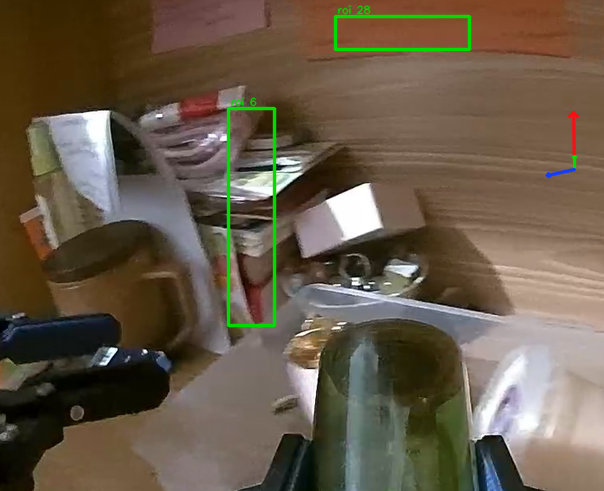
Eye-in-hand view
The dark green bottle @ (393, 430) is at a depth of 9.8 cm.
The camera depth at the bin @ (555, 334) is 22.8 cm.
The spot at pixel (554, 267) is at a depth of 34.0 cm.
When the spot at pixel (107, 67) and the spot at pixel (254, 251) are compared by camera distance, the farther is the spot at pixel (107, 67).
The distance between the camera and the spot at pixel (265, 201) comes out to 34.5 cm.
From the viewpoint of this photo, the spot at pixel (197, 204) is 36.0 cm away.
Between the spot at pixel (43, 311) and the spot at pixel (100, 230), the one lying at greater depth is the spot at pixel (43, 311).
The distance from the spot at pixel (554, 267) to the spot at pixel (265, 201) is 22.1 cm.
